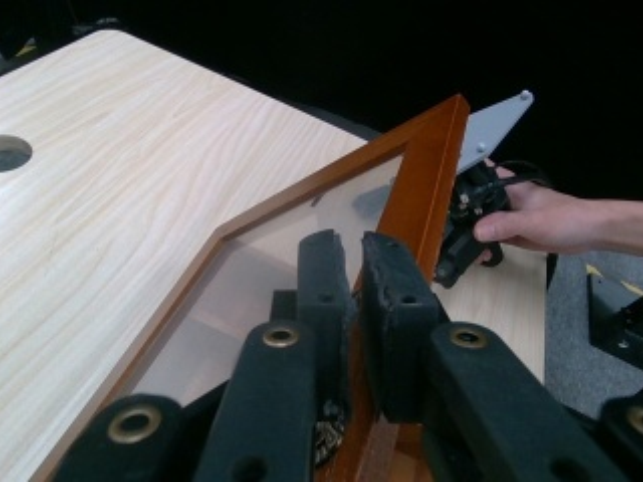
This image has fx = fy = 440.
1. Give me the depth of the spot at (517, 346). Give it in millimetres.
Roughly 401 millimetres.
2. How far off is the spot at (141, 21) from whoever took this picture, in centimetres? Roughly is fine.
Roughly 87 centimetres.
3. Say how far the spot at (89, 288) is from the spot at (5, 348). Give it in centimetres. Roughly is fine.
Roughly 7 centimetres.
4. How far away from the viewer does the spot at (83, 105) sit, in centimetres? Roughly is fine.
Roughly 44 centimetres.
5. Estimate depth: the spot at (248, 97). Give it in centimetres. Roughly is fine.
Roughly 53 centimetres.
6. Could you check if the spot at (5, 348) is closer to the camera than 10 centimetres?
No.
